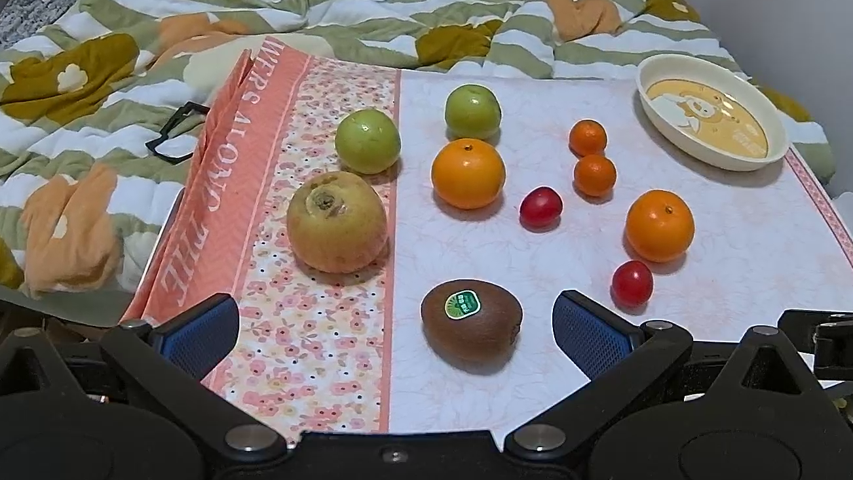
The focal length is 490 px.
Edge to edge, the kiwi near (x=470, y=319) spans 2.4in.
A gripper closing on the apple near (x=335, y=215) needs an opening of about 2.7in.
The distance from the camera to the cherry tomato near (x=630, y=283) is 12.2in.
